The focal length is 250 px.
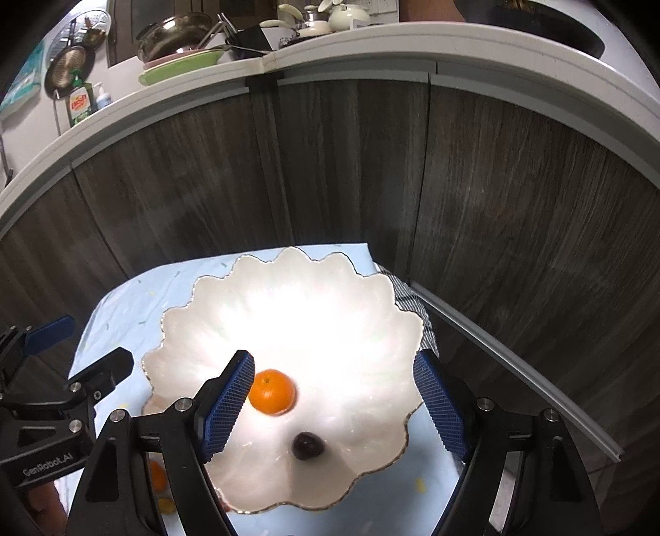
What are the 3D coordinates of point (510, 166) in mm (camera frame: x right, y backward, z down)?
(181, -194, -120)

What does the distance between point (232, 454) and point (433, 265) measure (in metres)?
0.36

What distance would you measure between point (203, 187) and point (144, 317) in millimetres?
298

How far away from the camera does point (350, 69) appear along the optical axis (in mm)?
265

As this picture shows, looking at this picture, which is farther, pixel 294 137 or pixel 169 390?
pixel 294 137

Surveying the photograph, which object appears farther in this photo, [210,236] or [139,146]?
[210,236]

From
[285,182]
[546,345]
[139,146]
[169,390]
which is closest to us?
[169,390]

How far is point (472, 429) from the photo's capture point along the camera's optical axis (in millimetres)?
62

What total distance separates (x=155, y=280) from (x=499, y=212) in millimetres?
542

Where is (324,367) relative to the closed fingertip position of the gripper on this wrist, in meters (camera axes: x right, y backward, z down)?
(-0.011, -0.141, 0.057)

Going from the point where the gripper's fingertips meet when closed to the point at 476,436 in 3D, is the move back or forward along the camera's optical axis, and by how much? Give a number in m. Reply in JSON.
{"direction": "back", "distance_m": 0.070}

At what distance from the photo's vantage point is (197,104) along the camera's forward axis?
1.149 feet

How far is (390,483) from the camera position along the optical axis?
0.578 feet

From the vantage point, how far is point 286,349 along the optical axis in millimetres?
291

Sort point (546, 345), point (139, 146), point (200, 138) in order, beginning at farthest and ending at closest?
point (200, 138) > point (139, 146) > point (546, 345)

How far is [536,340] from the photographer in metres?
0.26

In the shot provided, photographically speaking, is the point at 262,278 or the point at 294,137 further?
the point at 294,137

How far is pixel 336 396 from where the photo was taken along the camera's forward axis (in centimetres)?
24.3

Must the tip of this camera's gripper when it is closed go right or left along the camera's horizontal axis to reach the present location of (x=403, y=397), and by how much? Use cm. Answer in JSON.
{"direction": "right", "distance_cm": 5.9}

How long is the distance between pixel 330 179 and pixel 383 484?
0.47 metres

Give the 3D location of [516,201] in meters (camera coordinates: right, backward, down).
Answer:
(0.194, -0.210, -0.087)

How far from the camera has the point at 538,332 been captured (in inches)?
9.93

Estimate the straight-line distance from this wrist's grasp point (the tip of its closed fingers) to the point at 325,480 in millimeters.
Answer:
126

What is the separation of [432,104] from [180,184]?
476 millimetres

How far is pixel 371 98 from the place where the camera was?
10.86 inches

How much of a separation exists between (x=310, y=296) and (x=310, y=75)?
37.0cm

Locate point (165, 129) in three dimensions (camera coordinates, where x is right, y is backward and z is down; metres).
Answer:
(-0.321, -0.337, -0.294)
